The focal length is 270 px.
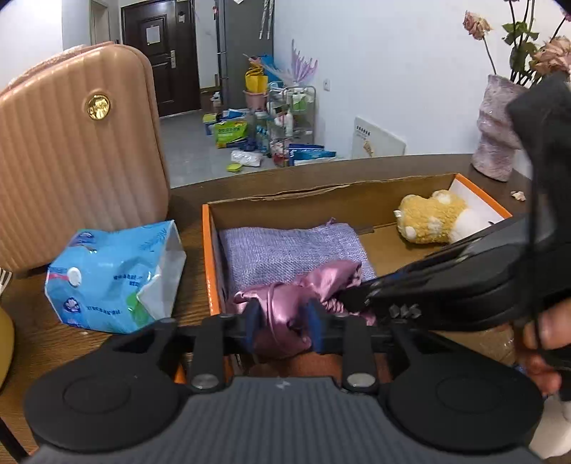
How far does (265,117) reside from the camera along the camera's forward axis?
2074 millimetres

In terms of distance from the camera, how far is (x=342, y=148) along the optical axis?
1552mm

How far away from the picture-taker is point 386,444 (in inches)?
1.47

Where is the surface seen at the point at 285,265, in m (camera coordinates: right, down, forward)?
(0.001, 0.022, 0.224)

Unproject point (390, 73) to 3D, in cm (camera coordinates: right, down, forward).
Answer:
(47.8, -74.3, 96.7)

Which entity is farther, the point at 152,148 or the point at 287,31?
the point at 287,31

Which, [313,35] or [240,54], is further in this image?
[240,54]

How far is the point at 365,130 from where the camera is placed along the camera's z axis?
4.146 ft

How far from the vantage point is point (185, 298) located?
23.8cm

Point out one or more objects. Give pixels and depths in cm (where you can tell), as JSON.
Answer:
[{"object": "folded lilac knit cloth", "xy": [296, 250], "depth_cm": 24.0}, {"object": "blue tissue pack", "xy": [111, 275], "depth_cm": 18.5}, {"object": "wooden table", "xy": [32, 332]}, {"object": "pink satin cloth", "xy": [286, 303], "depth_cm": 14.5}, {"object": "cardboard box", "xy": [321, 200], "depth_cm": 26.8}, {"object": "pink ribbed suitcase", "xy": [71, 154], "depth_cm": 19.2}]

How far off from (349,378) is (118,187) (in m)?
0.27

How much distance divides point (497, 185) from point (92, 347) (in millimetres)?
733

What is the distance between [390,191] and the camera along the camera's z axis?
287mm

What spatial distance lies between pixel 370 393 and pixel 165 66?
14.912 ft

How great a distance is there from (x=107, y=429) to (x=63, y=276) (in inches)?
8.34

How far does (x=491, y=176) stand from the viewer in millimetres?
459

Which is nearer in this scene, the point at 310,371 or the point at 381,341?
the point at 381,341

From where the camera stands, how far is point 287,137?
6.101 ft
